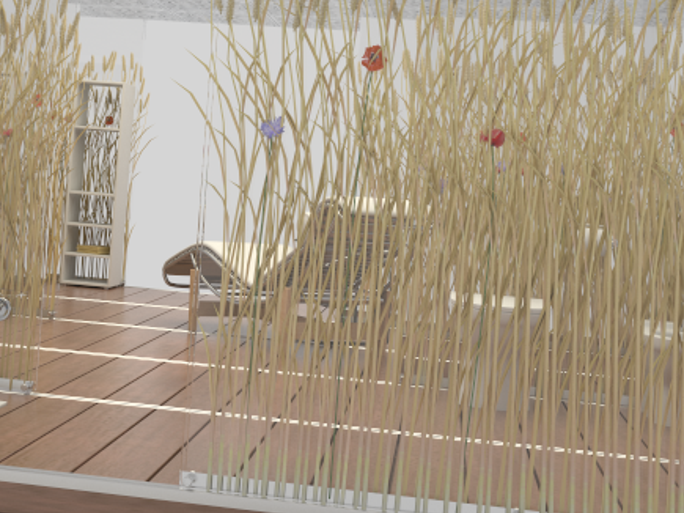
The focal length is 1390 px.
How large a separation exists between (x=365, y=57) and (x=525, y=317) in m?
0.80

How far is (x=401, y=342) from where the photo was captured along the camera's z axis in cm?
377

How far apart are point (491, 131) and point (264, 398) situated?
0.94 metres

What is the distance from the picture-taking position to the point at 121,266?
1015 cm

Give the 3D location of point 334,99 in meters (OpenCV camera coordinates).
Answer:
(-0.02, -0.42, 3.76)

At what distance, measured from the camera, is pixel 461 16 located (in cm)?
372

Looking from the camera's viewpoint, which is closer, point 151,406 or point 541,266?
point 541,266

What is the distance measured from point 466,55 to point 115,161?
6.72 m

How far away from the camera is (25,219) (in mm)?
5108

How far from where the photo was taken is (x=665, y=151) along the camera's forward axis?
3.70m

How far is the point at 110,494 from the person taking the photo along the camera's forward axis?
152 inches

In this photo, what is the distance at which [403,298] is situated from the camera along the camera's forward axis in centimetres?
377

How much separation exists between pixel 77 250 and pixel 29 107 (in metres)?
4.96

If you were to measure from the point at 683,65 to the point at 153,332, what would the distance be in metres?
4.31

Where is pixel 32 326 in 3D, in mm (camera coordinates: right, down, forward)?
(-1146, 262, 5125)

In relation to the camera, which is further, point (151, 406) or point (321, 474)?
point (151, 406)

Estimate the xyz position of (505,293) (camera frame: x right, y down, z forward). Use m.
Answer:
(0.42, 0.09, 3.75)

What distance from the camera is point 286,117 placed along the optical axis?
3767 millimetres

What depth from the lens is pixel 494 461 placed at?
3771 millimetres

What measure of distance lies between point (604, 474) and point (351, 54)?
4.17 feet

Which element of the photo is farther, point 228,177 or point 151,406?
point 151,406
